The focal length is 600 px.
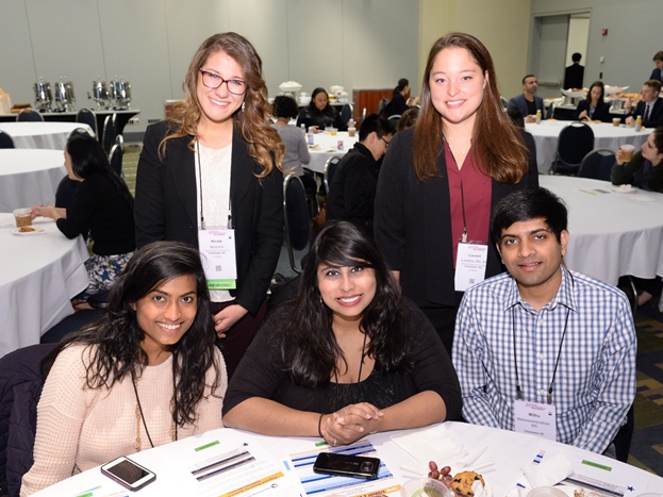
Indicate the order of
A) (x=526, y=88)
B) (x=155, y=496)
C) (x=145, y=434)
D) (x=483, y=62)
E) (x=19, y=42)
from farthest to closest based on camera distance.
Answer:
(x=19, y=42) → (x=526, y=88) → (x=483, y=62) → (x=145, y=434) → (x=155, y=496)

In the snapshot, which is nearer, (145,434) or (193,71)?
(145,434)

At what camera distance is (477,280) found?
208 cm

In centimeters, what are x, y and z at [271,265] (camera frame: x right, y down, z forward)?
(-22, 6, 225)

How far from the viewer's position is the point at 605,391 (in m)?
1.76

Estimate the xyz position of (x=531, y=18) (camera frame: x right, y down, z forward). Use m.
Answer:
(4.88, -5.61, 14.62)

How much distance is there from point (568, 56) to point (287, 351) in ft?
47.8

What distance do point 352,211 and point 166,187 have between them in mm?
2067

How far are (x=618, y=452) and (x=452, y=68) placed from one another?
130 cm

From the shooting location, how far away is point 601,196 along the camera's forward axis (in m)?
4.16

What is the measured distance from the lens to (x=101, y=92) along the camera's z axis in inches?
436

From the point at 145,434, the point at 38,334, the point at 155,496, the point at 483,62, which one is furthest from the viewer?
the point at 38,334

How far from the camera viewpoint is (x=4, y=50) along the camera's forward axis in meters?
11.3

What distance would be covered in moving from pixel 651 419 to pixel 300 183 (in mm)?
2331

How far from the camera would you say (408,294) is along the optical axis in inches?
86.0

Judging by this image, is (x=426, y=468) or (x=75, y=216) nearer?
(x=426, y=468)

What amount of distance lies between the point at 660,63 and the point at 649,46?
164 centimetres

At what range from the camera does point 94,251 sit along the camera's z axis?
3459mm

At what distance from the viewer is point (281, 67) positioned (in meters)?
13.4

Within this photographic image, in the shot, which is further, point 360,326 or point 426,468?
point 360,326

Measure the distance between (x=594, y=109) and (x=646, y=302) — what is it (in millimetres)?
5967

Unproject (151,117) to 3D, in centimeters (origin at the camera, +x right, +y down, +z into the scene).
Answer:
(-376, -274, 1268)

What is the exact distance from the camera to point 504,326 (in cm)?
185
